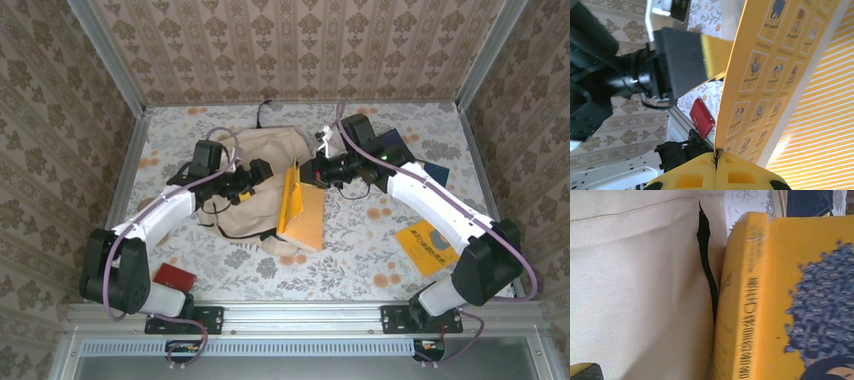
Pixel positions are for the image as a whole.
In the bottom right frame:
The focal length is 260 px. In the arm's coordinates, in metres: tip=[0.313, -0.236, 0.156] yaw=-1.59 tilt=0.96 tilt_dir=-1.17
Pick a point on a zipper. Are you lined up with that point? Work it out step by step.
Zipper: at (703, 244)
Spot straight below the gripper: (588, 323)
Gap right in the image ≈ 0.117 m
Gap up in the image ≈ 0.049 m
Image right, in the arm's axes = (cos(yaw), sin(yaw)) = (cos(-1.59), sin(-1.59)) = (-0.019, -1.000)
Image up, in the arm's axes = (-sin(yaw), cos(yaw)) = (1.000, -0.019)
Move = gap right · image right + gap up · image up = 0.117 · (-0.019, -1.000) + 0.049 · (1.000, -0.019) = (0.047, -0.118) m
Goal = tip + move = (0.313, -0.236) + (0.047, -0.118) = (0.360, -0.354) m
Length of the move = √(0.047² + (-0.118)²) = 0.127 m
Lined up (within 0.02 m)? 0.127 ≥ 0.02, so no
